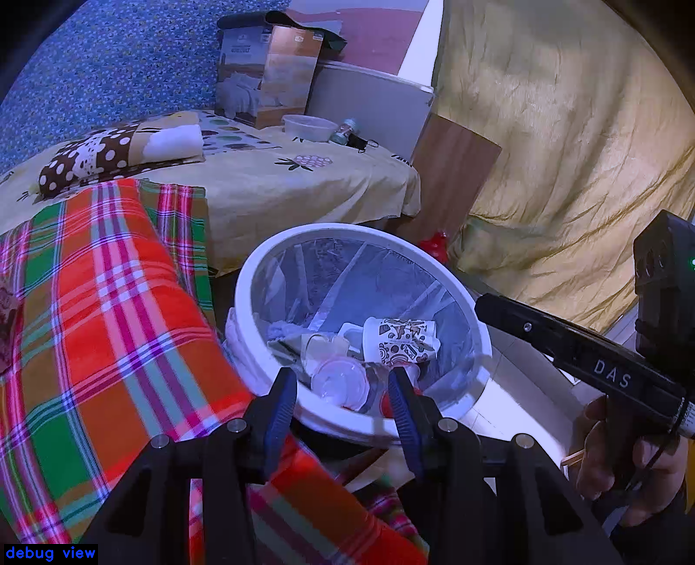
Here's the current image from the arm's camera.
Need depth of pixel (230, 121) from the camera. Around 910 mm.
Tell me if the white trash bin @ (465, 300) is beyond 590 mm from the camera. No.
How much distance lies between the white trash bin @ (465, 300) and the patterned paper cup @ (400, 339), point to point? Around 85 mm.
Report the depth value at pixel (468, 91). Around 670 mm.
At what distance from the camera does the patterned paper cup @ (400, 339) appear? Around 279 mm.
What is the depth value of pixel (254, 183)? Around 510 mm.
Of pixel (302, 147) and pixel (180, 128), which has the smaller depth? Pixel (180, 128).
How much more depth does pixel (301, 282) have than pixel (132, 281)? Around 163 mm.
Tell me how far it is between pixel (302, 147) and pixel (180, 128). Around 424 mm.
